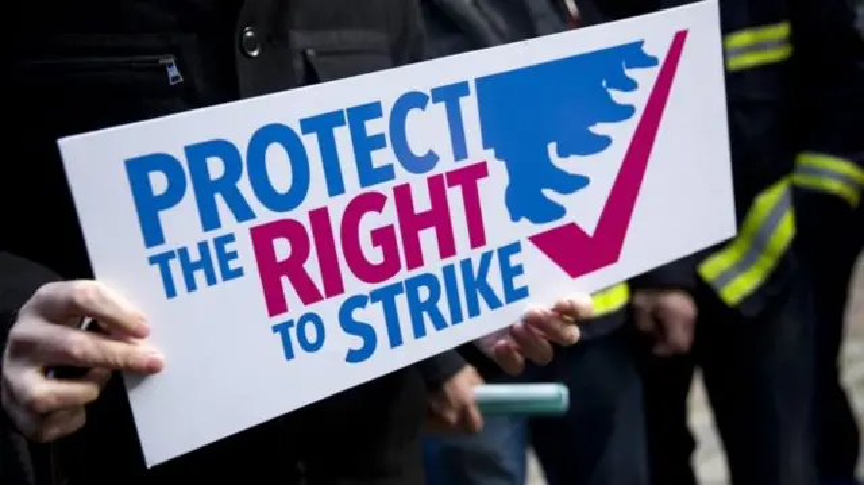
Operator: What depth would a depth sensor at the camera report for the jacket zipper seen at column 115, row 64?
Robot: about 1.55m
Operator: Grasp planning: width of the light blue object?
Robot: about 0.03m
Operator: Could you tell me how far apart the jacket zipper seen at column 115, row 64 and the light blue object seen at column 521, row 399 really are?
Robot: about 0.65m
